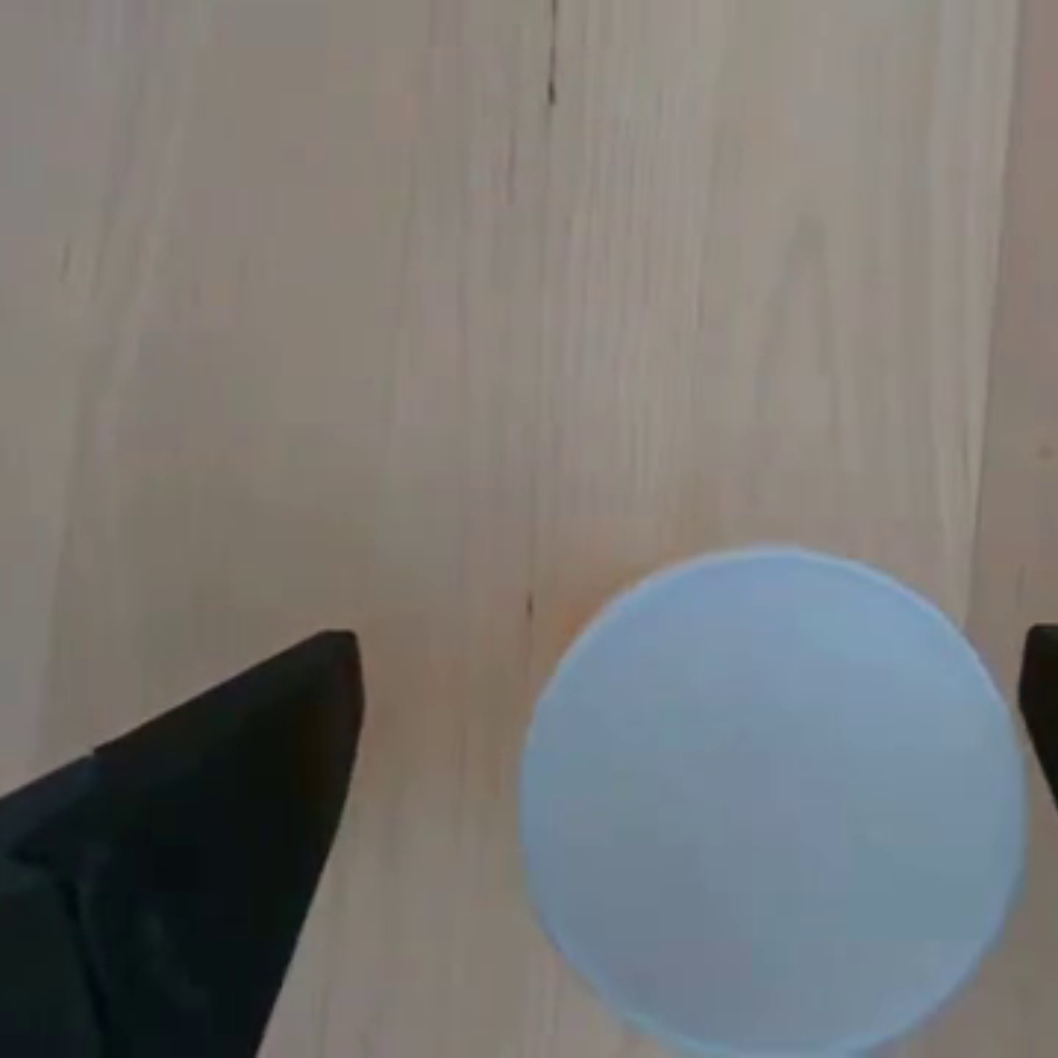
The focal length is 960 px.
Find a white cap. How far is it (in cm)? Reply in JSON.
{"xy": [771, 765], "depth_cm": 8.1}
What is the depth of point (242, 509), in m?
0.146
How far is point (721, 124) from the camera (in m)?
0.152
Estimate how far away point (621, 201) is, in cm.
15.0
